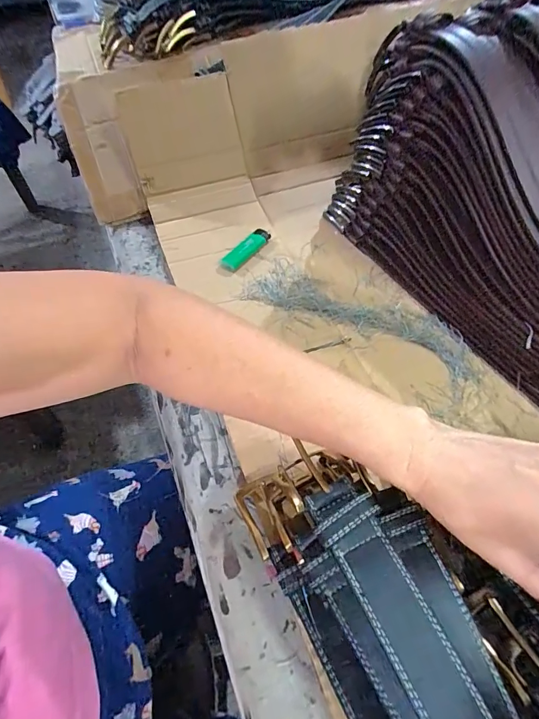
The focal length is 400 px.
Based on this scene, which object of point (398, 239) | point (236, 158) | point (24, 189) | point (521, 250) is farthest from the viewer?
point (24, 189)

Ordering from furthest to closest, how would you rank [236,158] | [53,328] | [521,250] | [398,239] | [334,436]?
[236,158] → [398,239] → [521,250] → [334,436] → [53,328]

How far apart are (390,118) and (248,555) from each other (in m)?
0.427

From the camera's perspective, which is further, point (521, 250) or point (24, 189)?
point (24, 189)

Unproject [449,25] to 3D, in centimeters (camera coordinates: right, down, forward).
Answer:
(16.9, -31.4, 36.8)

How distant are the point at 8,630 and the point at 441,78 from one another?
0.534 meters

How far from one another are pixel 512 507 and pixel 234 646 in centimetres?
19.1

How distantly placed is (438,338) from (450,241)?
10.4 cm

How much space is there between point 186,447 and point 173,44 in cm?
60.7

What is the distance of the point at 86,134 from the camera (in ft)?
1.820

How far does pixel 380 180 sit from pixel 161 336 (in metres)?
0.329

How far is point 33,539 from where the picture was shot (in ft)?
1.206

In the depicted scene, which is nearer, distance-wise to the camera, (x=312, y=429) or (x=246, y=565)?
(x=312, y=429)

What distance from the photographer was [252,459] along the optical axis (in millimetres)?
348

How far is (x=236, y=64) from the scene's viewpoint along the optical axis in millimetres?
536

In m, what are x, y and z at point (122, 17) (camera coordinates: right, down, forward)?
(-0.224, -0.520, 0.580)

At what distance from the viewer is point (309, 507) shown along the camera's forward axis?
0.254 metres

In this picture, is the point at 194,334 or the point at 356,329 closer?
the point at 194,334

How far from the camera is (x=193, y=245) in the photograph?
0.519m

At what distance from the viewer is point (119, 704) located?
310 millimetres

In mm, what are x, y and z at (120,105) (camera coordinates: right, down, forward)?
(-202, -344, 522)

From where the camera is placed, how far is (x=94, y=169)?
60.2 centimetres

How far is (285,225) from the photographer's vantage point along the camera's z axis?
548 mm
